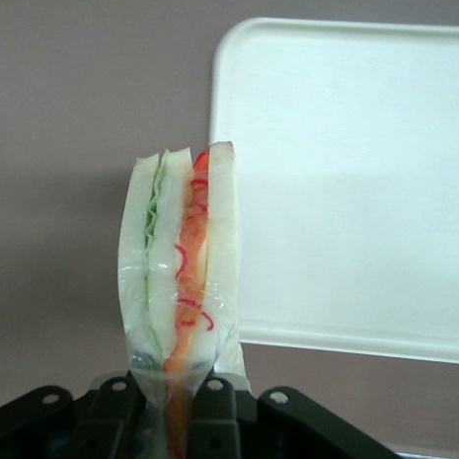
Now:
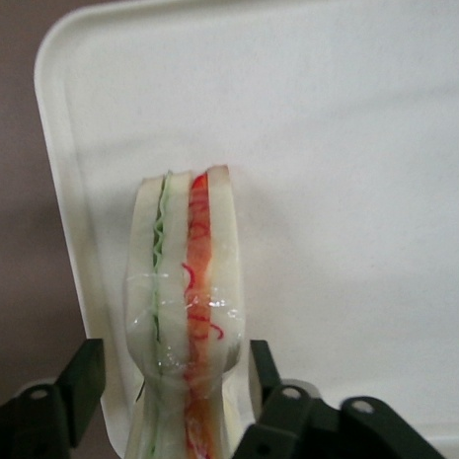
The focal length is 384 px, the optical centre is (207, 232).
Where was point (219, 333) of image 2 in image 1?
moved
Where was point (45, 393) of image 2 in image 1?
on the gripper
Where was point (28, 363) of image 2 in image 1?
hidden
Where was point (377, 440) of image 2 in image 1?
on the gripper
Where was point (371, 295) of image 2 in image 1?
[398, 243]
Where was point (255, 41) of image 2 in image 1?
[366, 65]
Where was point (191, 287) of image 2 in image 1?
moved
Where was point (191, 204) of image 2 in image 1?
moved
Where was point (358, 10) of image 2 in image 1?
[435, 59]
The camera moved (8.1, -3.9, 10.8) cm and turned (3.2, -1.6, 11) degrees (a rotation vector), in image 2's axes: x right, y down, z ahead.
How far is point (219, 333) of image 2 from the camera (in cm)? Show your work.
Match in image 1: it moved, so can't triangulate
Depth: about 14.3 cm
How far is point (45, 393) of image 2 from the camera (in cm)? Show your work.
Match in image 1: it moves with the camera, so can't triangulate
Depth: about 11.3 cm
